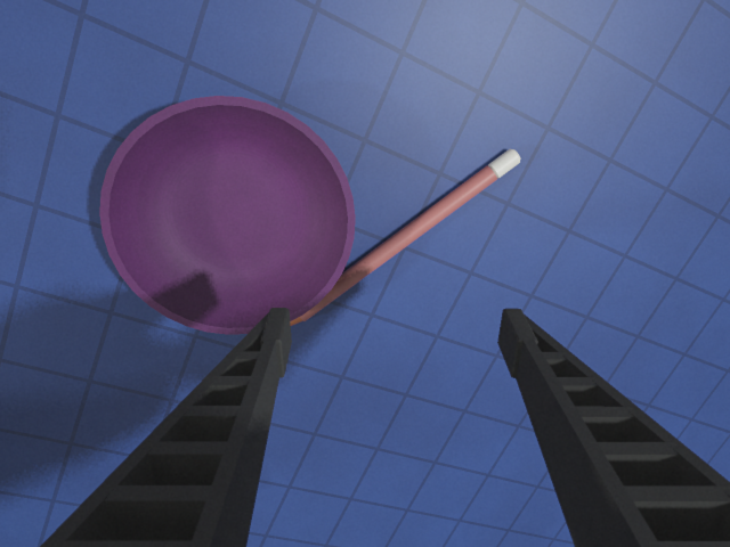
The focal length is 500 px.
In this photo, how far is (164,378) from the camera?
0.23 m

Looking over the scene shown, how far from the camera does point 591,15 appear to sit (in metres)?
0.20

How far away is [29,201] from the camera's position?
192 mm

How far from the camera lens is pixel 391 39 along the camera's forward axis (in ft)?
0.63

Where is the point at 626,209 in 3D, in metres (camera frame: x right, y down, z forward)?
(0.126, -0.031, 0.240)

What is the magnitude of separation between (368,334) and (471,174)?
0.291ft

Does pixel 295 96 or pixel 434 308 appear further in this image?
pixel 434 308

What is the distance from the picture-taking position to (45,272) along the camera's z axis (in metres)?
0.20

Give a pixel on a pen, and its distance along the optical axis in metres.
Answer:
(416,228), 0.216 metres

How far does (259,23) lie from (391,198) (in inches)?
3.36

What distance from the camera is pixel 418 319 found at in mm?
242

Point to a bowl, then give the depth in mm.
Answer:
[227, 213], 203 mm

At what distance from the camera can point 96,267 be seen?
0.675 ft

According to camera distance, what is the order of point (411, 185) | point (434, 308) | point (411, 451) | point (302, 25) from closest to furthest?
point (302, 25) → point (411, 185) → point (434, 308) → point (411, 451)

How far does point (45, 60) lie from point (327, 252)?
0.12m

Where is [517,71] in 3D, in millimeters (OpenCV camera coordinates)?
(63, -84, 206)

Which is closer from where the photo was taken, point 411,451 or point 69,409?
point 69,409

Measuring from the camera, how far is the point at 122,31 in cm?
17.6

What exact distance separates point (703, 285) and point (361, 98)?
0.686 feet
